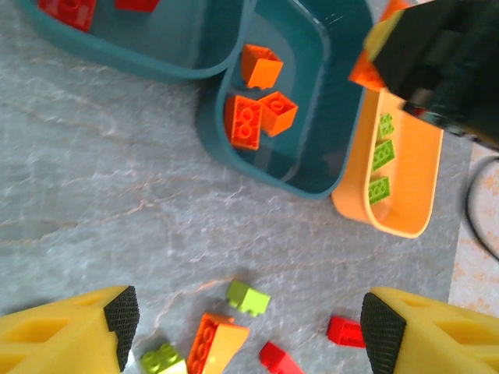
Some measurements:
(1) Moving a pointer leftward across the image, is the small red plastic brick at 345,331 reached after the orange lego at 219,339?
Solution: no
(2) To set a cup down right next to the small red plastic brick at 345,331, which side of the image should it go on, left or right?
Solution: right
